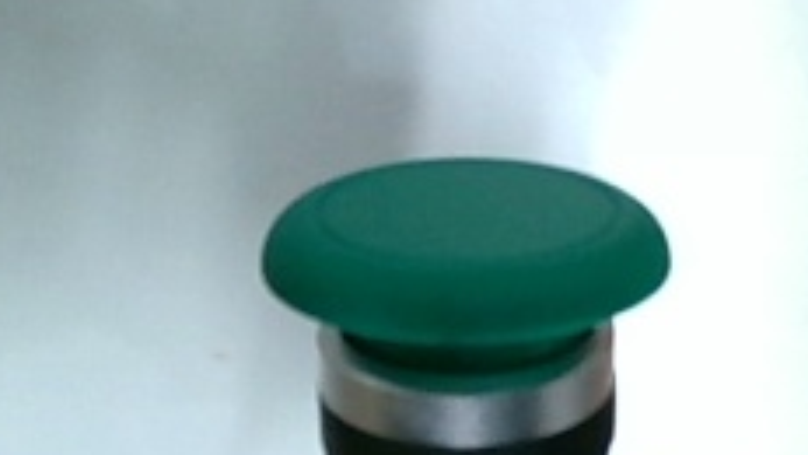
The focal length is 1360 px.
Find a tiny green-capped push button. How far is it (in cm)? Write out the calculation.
Pixel: (463, 264)
Edges: (264, 271), (666, 271)
Apparent size = 666 - 264 = 402 px
Real size ≈ 4.0 cm
Depth = focal length · real size / apparent size = 1360 · 4.0 / 402 = 13.5 cm
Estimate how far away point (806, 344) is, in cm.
26.6
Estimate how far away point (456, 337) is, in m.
0.126
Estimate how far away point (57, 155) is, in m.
0.247
